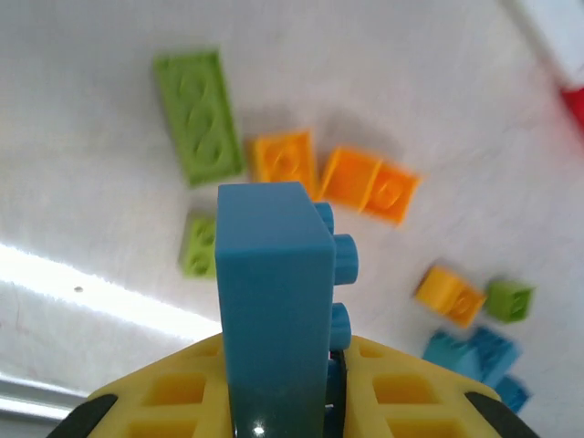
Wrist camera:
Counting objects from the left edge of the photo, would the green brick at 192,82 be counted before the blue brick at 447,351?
Yes.
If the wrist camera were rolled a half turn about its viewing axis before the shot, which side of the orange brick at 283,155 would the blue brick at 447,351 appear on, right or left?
Left.
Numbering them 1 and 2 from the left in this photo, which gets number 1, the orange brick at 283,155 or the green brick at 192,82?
The green brick.
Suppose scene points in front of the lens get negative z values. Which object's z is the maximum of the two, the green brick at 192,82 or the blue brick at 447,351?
The green brick.
